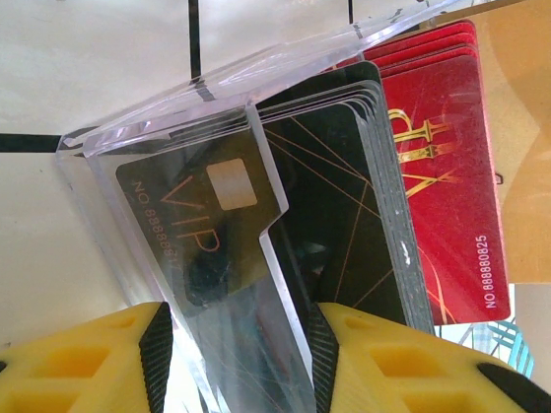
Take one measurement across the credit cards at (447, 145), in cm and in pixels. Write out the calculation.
Actual span ≈ 8.6 cm
Opposite edges: (418, 34), (492, 319)
Apparent span = √((492 - 418)² + (319 - 34)²) = 294 px
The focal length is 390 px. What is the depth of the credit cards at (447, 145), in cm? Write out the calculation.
Depth = focal length × actual span / apparent span = 390 × 8.6 / 294 = 11.4 cm
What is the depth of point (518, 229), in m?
0.118
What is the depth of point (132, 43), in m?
0.104
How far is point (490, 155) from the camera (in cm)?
10.3
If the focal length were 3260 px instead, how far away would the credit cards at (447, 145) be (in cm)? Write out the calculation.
Depth = focal length × actual span / apparent span = 3260 × 8.6 / 294 = 95.4 cm
